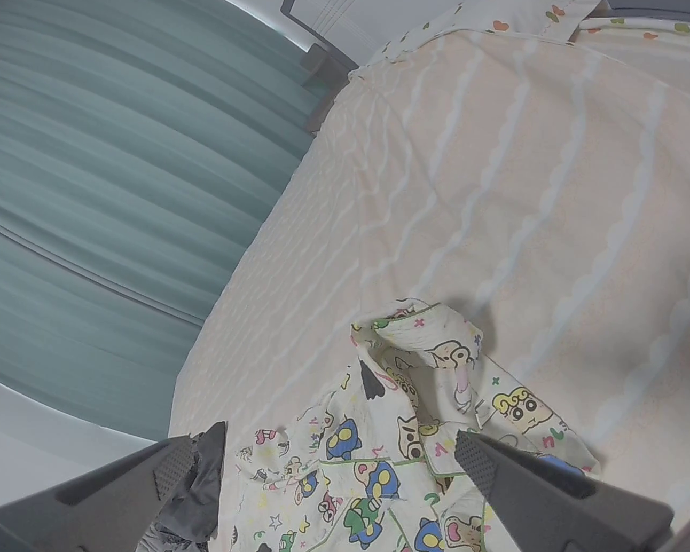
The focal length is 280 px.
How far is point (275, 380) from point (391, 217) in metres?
0.364

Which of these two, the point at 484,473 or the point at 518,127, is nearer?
the point at 484,473

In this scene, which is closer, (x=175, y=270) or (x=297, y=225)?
(x=297, y=225)

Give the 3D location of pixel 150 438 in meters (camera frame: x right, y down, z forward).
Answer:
(-1.831, 1.524, 1.969)

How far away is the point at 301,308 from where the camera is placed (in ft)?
1.805

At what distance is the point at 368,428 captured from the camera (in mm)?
256

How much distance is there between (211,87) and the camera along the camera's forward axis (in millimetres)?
1180

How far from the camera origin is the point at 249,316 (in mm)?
806

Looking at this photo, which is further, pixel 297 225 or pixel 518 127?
pixel 297 225

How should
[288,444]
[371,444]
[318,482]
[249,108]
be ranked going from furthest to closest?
[249,108] → [288,444] → [318,482] → [371,444]

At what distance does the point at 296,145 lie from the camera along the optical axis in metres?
1.480

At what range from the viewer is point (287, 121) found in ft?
4.617

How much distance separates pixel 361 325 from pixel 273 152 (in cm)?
146.3

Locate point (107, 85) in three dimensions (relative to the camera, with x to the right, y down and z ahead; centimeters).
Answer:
(-116.3, -101.4, 94.3)

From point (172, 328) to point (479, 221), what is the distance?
6.413ft

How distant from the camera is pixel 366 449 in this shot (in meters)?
0.251

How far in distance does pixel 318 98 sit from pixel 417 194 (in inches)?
54.02

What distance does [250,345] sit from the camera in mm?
697

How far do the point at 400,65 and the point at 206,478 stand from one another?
94.2 cm

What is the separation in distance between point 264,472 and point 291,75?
1.704m

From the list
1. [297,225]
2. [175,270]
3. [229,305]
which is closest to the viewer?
[297,225]

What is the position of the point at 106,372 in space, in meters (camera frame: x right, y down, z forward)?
(-1.850, 0.725, 1.592)

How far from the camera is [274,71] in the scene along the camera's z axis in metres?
1.269
